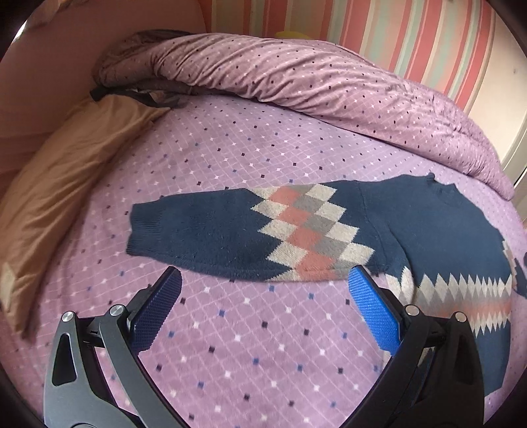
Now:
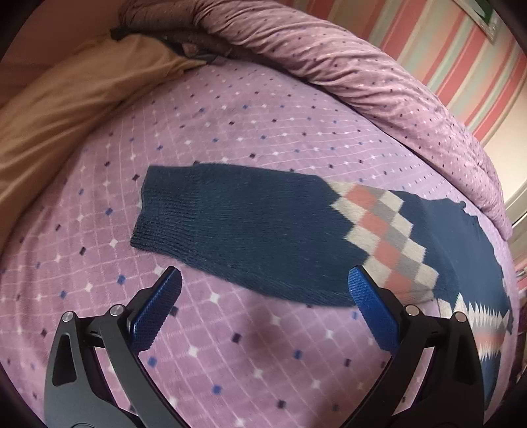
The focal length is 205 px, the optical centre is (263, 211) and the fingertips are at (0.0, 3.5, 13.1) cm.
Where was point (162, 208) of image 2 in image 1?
[142, 229]
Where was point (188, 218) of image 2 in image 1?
[156, 232]
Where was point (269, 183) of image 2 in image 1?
[206, 201]
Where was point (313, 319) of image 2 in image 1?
[235, 290]
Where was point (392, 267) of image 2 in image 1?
[309, 249]
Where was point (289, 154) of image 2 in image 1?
[227, 175]
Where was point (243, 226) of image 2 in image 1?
[186, 232]
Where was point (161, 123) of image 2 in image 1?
[139, 172]
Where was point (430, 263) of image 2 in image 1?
[363, 241]
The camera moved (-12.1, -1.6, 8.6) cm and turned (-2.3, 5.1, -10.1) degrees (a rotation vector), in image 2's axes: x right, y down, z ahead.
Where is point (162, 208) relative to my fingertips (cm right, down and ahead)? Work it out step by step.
Same point in image 1: (142, 229)
Lens distortion: too large to triangulate
Depth: about 17.5 cm
Right of the camera: about -9.4 cm
Down from the camera: about -0.2 cm
From the fingertips = (right, down, depth) - fingertips = (-9.4, -0.2, 17.5) - (0.0, 3.5, 13.1) = (-9.4, -3.7, 4.4) cm
Would closing now pinch that exact spot? no
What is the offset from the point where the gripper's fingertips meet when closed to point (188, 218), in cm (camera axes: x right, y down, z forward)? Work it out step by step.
Same point in image 1: (156, 232)
Lens distortion: too large to triangulate
Depth: about 17.7 cm
Right of the camera: about -6.7 cm
Down from the camera: about 0.6 cm
From the fingertips = (right, down, depth) - fingertips = (-6.7, 0.6, 17.7) - (0.0, 3.5, 13.1) = (-6.7, -2.9, 4.6) cm
Would closing now pinch that exact spot? no
